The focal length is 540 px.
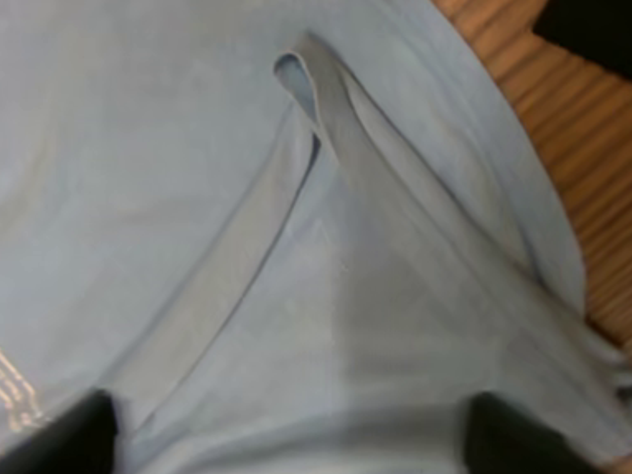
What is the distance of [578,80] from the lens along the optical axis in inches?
6.79

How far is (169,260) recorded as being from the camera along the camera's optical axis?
0.224 meters

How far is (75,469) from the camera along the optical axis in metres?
0.072

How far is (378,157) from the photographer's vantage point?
7.63 inches

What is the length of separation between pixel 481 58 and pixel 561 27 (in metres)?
0.025

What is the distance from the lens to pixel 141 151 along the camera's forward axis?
0.218 metres

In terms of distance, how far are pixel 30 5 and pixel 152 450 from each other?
0.668 feet

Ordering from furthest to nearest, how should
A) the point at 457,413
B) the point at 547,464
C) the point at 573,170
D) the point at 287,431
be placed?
the point at 287,431, the point at 457,413, the point at 573,170, the point at 547,464

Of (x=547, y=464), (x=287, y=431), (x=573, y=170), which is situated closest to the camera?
(x=547, y=464)

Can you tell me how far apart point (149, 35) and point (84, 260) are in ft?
0.334

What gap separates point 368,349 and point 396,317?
0.056ft

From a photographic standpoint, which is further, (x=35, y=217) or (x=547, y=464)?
(x=35, y=217)

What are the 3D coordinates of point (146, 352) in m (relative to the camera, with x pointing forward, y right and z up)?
(0.235, -0.075, -0.051)

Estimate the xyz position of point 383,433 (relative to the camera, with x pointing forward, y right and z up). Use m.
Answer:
(0.213, 0.026, -0.077)

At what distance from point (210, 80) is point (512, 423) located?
0.168 m

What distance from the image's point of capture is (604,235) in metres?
0.179

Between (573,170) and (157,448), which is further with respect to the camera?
(157,448)

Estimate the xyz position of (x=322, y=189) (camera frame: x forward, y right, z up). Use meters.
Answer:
(0.202, 0.002, 0.018)

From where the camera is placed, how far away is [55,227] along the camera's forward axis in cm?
23.7

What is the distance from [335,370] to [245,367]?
39 millimetres

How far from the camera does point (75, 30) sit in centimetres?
21.6

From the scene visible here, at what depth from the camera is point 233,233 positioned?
0.214 m

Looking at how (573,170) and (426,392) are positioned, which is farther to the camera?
(426,392)
